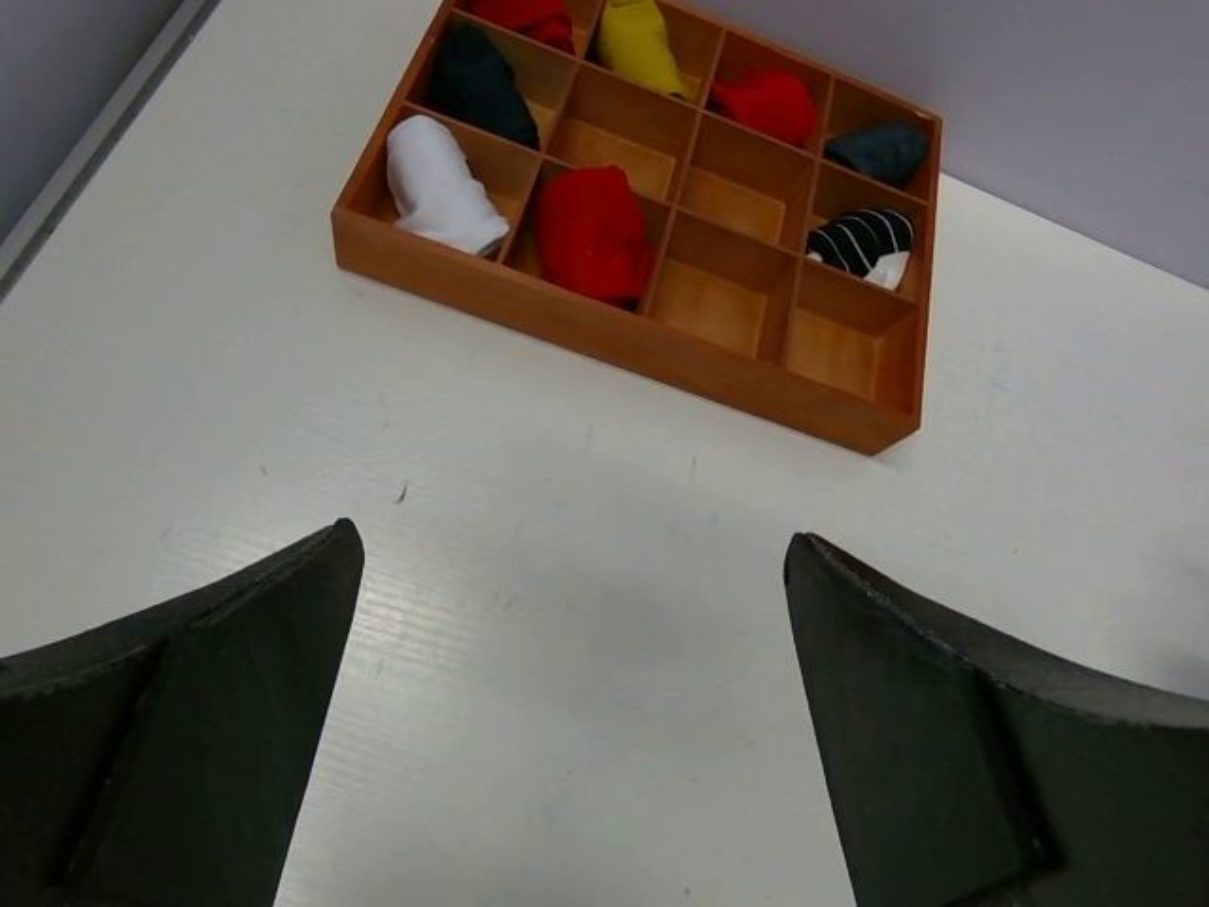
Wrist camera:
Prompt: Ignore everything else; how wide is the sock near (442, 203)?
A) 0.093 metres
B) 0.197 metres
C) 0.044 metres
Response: C

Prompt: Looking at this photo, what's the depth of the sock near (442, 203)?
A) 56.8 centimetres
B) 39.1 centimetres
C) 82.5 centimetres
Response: B

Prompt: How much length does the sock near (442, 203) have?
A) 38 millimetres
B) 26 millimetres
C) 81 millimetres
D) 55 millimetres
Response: C

